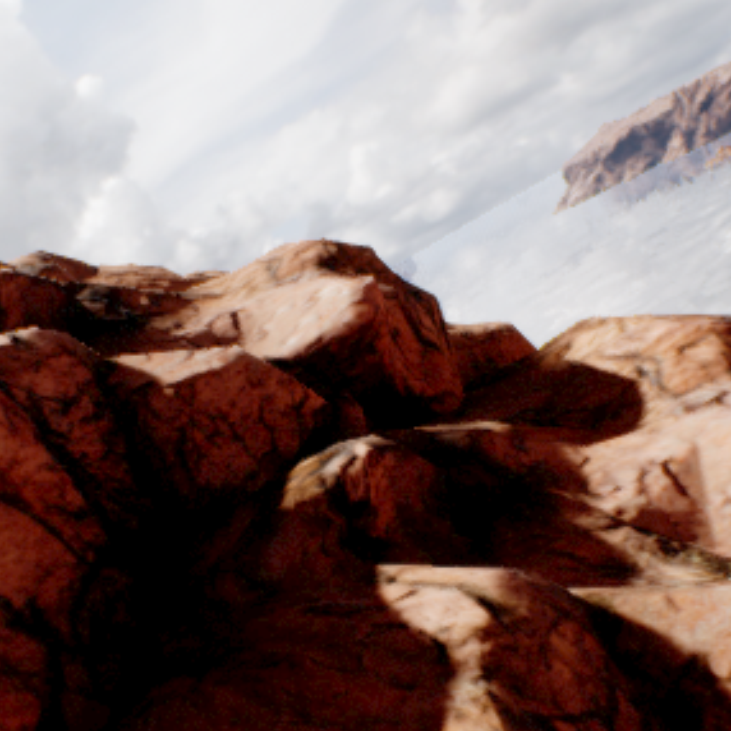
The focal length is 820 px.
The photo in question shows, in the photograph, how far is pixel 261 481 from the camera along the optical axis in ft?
72.9

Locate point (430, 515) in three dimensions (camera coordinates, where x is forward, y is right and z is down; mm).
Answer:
(20661, 1599, 3903)

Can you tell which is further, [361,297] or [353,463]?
[361,297]

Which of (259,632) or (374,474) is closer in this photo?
(259,632)

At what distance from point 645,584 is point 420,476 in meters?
5.94

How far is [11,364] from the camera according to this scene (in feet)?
73.0

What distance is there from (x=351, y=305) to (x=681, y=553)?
42.6ft

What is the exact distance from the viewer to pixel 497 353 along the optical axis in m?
41.2

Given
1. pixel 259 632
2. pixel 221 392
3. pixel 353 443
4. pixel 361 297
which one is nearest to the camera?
pixel 259 632

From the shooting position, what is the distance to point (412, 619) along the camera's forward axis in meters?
15.1

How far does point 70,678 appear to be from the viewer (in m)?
17.1

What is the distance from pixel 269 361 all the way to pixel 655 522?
12.6m

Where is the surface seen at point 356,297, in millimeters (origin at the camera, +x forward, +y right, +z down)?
(27813, -420, -1991)

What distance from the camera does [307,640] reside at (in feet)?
49.6

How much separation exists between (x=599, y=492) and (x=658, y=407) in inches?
175

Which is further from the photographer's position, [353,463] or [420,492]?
[420,492]

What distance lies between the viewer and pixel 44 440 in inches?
817

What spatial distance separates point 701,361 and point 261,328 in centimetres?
1412

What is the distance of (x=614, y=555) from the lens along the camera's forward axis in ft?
62.5

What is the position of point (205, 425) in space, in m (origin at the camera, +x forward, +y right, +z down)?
(22.42, -4.49, 1.77)

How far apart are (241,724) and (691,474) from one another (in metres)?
14.0

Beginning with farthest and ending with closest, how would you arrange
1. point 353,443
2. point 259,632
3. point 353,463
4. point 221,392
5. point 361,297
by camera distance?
point 361,297 → point 221,392 → point 353,443 → point 353,463 → point 259,632

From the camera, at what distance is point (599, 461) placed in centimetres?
2324
